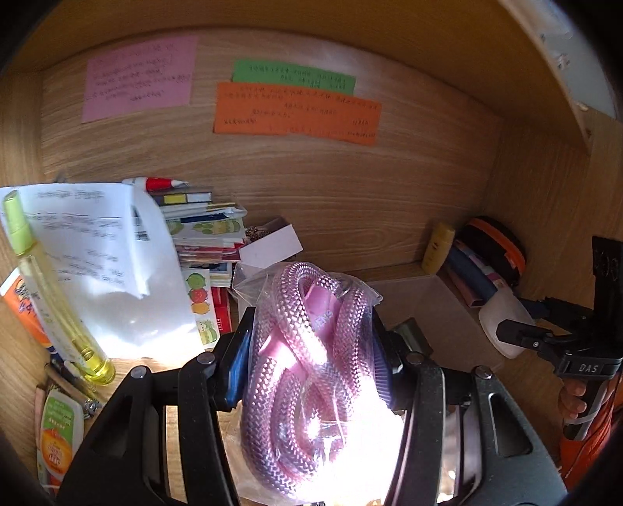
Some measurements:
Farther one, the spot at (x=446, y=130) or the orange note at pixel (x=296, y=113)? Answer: the spot at (x=446, y=130)
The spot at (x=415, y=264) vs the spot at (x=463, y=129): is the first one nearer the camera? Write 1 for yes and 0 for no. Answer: 0
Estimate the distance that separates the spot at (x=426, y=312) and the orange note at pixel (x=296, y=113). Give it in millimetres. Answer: 312 mm
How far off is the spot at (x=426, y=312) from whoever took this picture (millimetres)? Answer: 304 mm
